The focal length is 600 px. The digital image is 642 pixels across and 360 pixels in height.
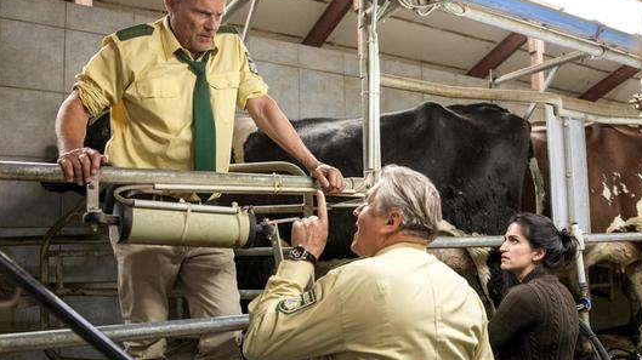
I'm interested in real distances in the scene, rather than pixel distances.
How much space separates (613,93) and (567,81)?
1.00 m

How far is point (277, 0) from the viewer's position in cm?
554

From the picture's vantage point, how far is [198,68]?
1.91 meters

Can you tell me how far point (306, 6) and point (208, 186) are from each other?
4350mm

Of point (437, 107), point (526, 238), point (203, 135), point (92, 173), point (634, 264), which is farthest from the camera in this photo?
point (634, 264)

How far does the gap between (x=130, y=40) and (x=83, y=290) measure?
6.57ft

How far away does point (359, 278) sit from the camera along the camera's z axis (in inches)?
53.4

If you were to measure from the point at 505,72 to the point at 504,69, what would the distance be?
0.17 feet

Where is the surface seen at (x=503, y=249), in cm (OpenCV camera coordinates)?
(73, 28, 238)

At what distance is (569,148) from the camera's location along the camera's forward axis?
3471 millimetres

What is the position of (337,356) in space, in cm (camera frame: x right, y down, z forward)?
(4, 42, 141)

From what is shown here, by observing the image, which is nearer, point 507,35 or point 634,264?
point 634,264

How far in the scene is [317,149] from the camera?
13.2 feet

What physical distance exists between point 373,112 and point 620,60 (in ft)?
7.66

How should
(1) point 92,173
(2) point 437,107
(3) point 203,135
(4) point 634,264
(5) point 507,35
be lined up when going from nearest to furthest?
(1) point 92,173, (3) point 203,135, (2) point 437,107, (4) point 634,264, (5) point 507,35

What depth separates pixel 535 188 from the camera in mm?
4331

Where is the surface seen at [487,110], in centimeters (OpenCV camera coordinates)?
(117, -49, 420)

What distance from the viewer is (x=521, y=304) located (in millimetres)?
2066

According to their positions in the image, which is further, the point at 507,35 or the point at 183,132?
the point at 507,35

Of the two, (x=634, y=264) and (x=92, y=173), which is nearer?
(x=92, y=173)

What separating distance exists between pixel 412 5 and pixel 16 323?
3.20 m

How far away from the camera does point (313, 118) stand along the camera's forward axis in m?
4.87

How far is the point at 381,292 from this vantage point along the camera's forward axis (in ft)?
4.41
